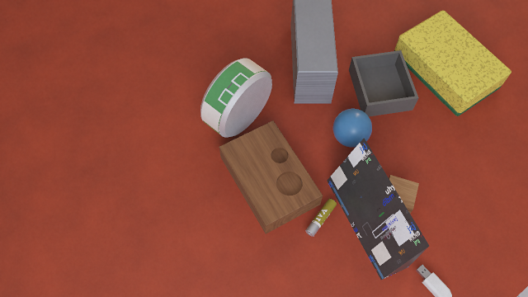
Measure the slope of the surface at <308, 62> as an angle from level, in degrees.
0
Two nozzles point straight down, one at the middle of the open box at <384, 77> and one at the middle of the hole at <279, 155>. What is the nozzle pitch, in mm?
160
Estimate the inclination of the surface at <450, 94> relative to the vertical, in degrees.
0
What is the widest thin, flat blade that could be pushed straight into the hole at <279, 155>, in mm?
19
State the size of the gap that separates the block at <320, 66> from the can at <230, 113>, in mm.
27
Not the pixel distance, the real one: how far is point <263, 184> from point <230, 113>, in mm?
81
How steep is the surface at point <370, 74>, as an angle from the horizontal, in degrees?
0
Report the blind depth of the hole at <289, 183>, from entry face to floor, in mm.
6
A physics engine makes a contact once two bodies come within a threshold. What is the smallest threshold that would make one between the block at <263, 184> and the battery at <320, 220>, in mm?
4
